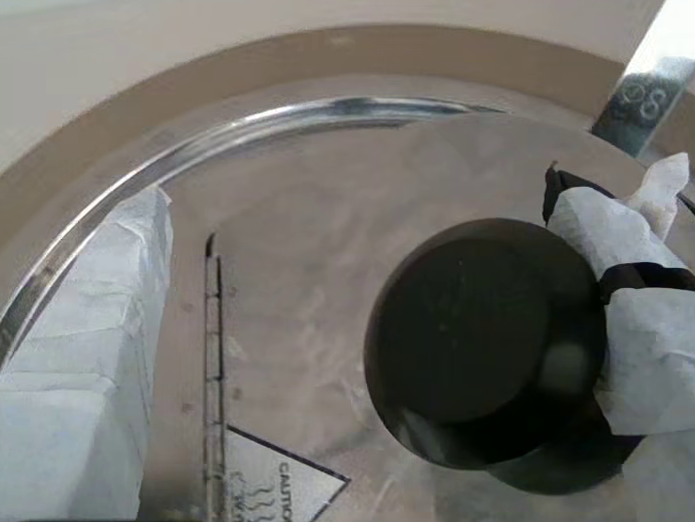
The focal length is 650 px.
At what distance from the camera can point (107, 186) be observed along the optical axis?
19.6 centimetres

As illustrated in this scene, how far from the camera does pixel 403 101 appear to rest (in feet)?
0.70

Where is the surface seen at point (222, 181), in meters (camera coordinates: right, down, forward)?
(-0.039, -0.025, 0.199)

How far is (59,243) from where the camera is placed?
18.7 cm

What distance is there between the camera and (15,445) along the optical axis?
6.9cm

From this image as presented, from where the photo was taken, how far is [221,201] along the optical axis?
0.19 m

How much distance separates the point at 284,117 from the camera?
8.30 inches

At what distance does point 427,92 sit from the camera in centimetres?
21.5

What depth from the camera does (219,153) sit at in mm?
205

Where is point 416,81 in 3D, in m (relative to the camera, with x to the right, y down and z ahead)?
(0.023, -0.061, 0.218)

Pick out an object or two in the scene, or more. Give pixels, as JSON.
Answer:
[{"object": "black knob", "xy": [477, 336]}, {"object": "stainless lid", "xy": [314, 272]}]
